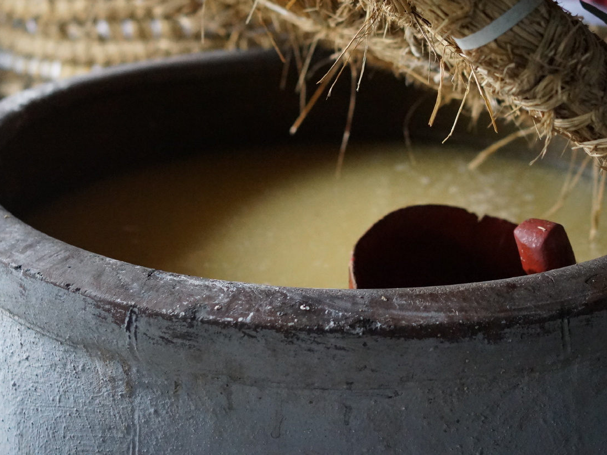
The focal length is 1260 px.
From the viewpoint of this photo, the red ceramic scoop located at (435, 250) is 152.8 cm away.
